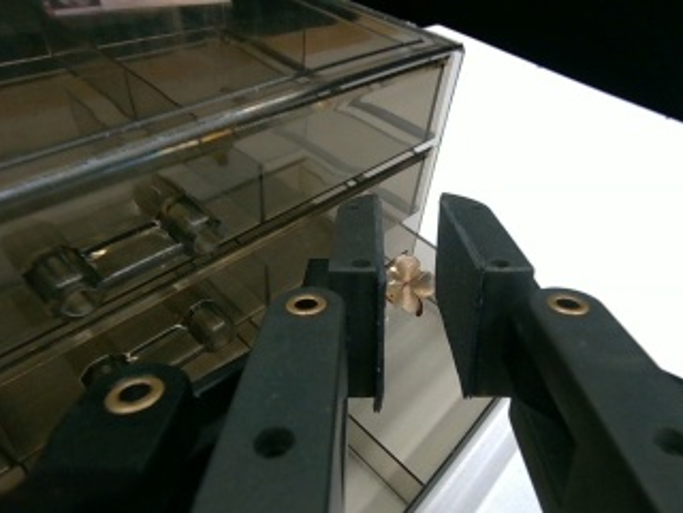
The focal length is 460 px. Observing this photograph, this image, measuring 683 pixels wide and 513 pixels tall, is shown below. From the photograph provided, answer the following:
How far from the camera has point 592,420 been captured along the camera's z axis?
0.174 feet

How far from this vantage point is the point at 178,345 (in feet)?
0.40

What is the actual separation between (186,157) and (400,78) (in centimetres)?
6.9

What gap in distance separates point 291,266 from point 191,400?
0.262 feet

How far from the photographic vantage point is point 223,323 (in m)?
0.13

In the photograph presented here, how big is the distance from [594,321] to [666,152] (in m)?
0.34

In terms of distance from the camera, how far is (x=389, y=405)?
16.8 centimetres

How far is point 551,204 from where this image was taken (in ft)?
0.89

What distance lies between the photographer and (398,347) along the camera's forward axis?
187 millimetres

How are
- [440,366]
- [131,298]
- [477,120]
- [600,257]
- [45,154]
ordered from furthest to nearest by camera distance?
[477,120], [600,257], [440,366], [131,298], [45,154]

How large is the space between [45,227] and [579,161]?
318 mm

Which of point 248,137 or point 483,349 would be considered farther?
point 248,137

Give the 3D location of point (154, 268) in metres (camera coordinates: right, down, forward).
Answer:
(-0.037, 0.002, 0.096)

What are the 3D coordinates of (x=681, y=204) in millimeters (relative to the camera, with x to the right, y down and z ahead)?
(219, -34, 280)

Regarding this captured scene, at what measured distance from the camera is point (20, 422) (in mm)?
104

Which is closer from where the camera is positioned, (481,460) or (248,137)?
(248,137)

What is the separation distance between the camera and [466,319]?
0.09 metres
